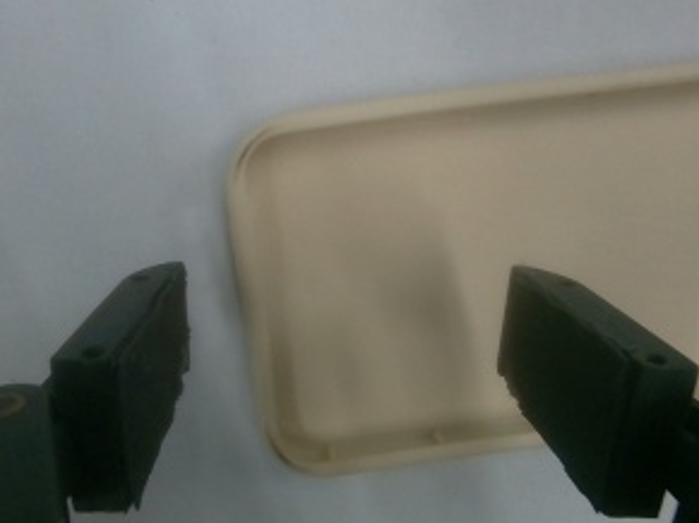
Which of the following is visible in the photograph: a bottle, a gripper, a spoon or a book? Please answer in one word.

Gripper

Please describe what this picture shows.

The picture shows a shallow beige tray-like object with a raised rim lying on a pale surface, with two dark gripper fingers in the foreground.

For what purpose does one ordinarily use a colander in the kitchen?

A colander is ordinarily used to drain liquid from food such as pasta or washed vegetables.

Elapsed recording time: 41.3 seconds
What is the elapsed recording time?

The elapsed recording time is 41.3 seconds.

What's the depth to the spot at column 462, row 262? Reply in plain English.

Looking through the camera, the spot at column 462, row 262 is about 13.0cm away.

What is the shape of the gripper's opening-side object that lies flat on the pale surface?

It is rectangular with rounded corners.

